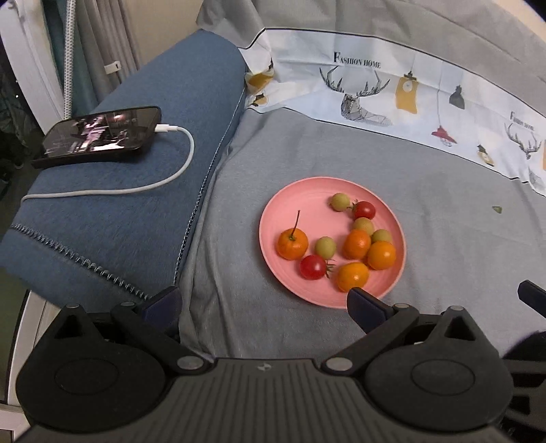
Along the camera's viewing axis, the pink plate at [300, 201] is 14.3 in out.
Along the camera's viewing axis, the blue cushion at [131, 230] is 8.0 in out.
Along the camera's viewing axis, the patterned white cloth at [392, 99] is 21.1 in out.
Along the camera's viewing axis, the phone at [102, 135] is 8.3 in out.
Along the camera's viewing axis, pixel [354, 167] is 16.8 in out.
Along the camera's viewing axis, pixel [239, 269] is 12.2 in out.
